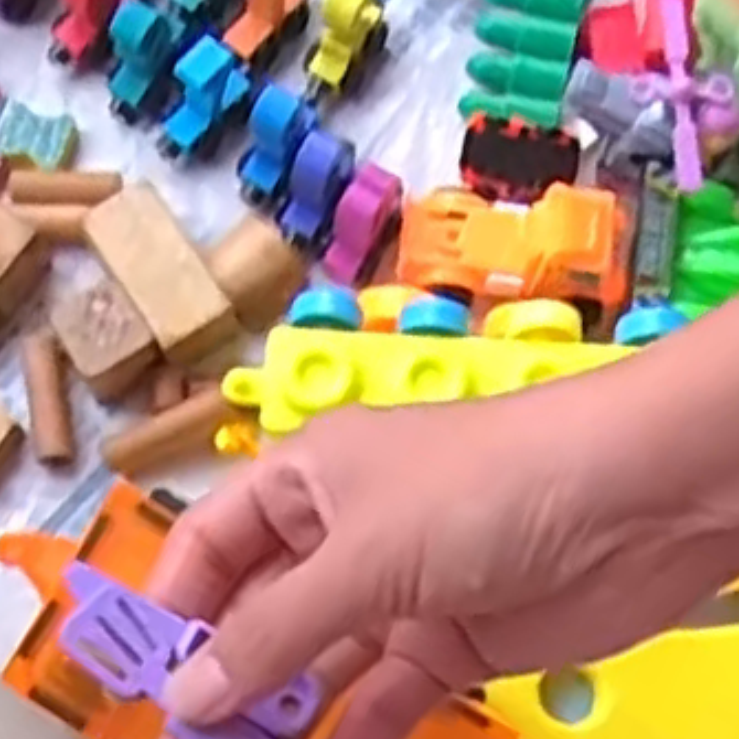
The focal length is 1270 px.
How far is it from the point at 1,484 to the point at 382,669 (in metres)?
0.210

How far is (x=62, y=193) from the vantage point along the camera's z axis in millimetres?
485

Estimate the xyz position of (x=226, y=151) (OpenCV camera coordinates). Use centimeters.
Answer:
(-5.6, -8.4, 50.2)

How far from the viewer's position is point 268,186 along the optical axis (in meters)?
0.491

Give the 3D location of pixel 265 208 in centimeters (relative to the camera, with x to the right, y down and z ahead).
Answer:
(-4.0, -6.1, 49.3)

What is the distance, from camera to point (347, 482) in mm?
280

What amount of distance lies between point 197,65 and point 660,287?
7.30 inches

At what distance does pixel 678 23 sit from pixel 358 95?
124mm

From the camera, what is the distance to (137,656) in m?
0.279

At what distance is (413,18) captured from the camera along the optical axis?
0.532 metres

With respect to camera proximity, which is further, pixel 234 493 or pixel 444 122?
pixel 444 122

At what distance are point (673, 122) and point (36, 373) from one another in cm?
24.8

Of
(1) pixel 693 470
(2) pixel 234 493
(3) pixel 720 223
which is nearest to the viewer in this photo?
(1) pixel 693 470

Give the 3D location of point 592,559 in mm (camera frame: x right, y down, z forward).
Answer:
(46, 39, 261)

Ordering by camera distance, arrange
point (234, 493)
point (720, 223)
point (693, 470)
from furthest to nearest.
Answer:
point (720, 223) > point (234, 493) > point (693, 470)

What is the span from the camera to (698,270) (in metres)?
0.474

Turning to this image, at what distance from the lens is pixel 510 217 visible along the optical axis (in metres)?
0.480

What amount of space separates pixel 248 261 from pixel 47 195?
0.265ft

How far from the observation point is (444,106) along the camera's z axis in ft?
1.699

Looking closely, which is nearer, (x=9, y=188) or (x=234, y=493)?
(x=234, y=493)

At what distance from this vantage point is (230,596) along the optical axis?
29.7 centimetres

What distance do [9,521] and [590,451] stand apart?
0.887 ft

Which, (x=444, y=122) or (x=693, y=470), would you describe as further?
(x=444, y=122)
